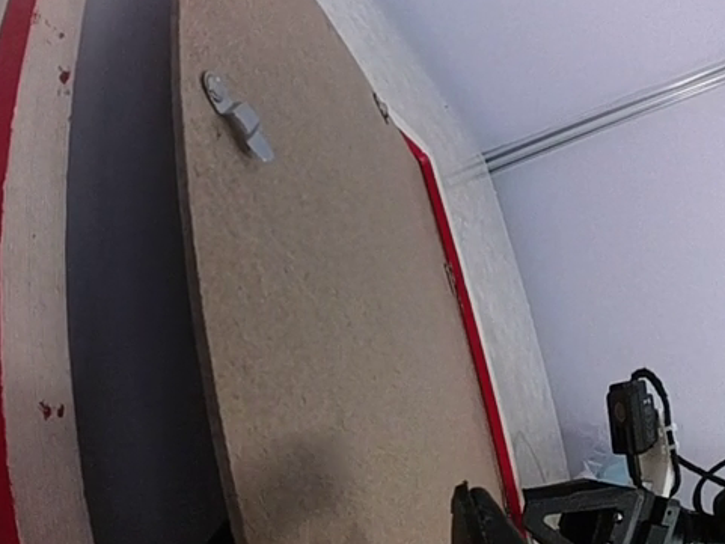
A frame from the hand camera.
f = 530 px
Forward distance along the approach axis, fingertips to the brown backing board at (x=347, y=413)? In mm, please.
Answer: Still 36 mm.
